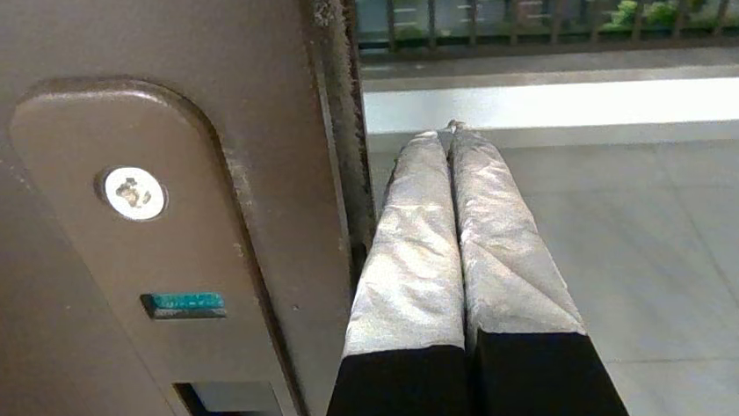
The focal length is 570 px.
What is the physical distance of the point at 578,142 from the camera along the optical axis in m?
1.724

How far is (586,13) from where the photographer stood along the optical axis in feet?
5.942

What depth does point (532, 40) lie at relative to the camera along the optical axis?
1860 millimetres

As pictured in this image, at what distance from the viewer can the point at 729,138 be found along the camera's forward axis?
66.46 inches

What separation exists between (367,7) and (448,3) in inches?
10.28

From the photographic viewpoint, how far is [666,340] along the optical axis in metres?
1.255

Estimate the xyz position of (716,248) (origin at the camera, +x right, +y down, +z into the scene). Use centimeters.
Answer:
(87.6, 10.2, 140.9)

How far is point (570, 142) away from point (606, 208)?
0.278 metres

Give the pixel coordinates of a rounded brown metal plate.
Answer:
[131, 228]

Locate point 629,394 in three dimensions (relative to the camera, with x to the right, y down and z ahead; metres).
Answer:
(0.539, 0.386, 1.177)

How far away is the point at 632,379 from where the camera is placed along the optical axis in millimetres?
1203

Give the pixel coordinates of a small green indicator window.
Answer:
(186, 304)

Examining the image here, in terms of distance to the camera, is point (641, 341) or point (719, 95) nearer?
point (641, 341)

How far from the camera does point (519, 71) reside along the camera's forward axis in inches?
70.14

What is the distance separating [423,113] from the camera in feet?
5.989

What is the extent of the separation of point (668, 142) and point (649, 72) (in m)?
0.235

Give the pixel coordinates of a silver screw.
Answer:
(133, 193)

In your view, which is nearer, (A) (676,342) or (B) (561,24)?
(A) (676,342)

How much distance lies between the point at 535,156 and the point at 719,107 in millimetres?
650
